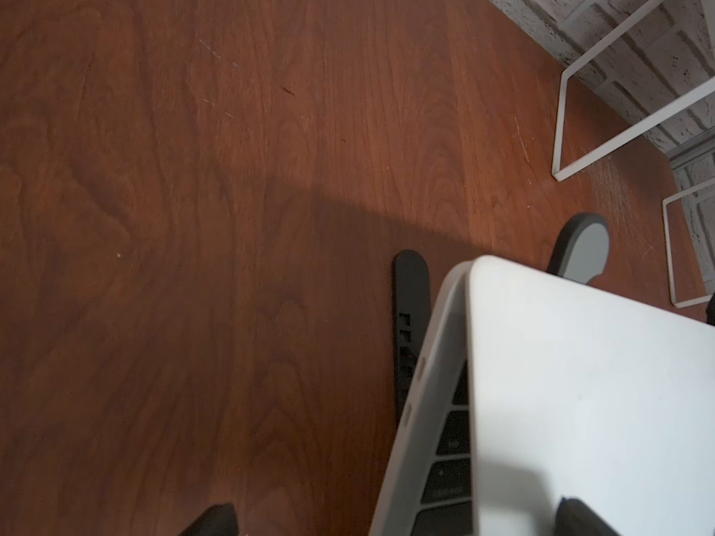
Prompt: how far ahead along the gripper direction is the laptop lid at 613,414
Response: 1.3 in

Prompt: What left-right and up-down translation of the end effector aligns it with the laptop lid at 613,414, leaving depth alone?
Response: right by 3.0 in / up by 0.1 in

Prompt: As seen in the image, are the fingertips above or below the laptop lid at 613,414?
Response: below

